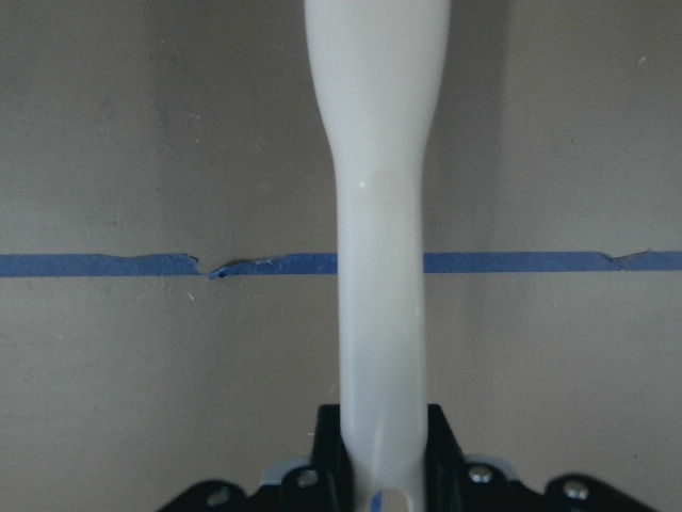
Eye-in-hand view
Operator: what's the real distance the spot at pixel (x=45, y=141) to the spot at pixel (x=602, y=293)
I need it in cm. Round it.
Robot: Around 26cm
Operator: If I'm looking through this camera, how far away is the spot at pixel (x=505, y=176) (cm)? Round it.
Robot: Around 22cm
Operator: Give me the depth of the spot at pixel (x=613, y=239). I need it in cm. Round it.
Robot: Around 23cm
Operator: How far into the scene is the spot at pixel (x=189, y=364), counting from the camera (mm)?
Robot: Around 229mm
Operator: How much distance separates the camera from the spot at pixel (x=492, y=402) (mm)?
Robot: Around 253mm
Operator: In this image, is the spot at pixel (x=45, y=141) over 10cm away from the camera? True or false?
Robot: True
